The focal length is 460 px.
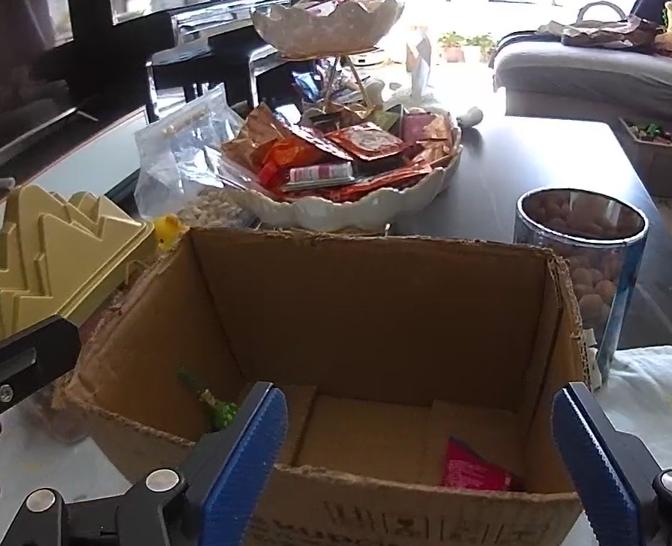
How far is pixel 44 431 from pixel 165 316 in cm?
22.6

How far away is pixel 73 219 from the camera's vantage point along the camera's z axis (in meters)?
0.363

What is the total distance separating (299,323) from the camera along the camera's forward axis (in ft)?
1.029

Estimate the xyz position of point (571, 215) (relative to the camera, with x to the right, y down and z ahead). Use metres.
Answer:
(0.181, -0.045, 0.321)

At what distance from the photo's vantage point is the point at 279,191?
1.647 feet

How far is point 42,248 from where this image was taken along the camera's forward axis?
32.7 cm

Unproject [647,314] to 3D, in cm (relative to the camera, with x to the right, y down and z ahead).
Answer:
(30.5, 4.4, 37.9)

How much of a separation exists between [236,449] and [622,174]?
755mm

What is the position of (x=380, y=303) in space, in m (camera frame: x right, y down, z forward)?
(0.027, 0.019, 0.282)

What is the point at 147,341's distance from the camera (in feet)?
0.840

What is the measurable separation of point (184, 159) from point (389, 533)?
501 mm

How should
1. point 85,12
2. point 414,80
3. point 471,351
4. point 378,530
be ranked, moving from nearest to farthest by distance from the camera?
1. point 378,530
2. point 471,351
3. point 414,80
4. point 85,12

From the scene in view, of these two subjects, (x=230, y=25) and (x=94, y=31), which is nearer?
(x=94, y=31)

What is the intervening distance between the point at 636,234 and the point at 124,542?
1.074 feet

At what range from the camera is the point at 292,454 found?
31.3 cm

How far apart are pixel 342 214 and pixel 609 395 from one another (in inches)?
10.99

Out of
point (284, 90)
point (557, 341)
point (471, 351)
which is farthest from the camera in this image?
point (284, 90)

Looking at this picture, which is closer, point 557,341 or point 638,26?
point 557,341

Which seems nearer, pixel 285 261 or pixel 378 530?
pixel 378 530

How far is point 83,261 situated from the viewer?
357 mm

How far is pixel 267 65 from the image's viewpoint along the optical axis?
2.008 metres

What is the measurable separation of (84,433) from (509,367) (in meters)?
0.355

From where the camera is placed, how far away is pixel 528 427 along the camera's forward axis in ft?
0.889
